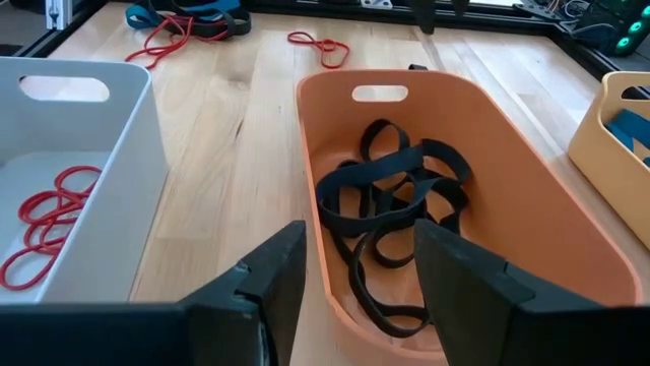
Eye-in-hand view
Which side should I shove the white basket at (133, 153) from, right or left, so it slides out of the frame across the more distant side edge? Left
Where would you grab the red-orange basket at (528, 193), its left or right side, to pull it out toward the nearest side edge of the image? Right
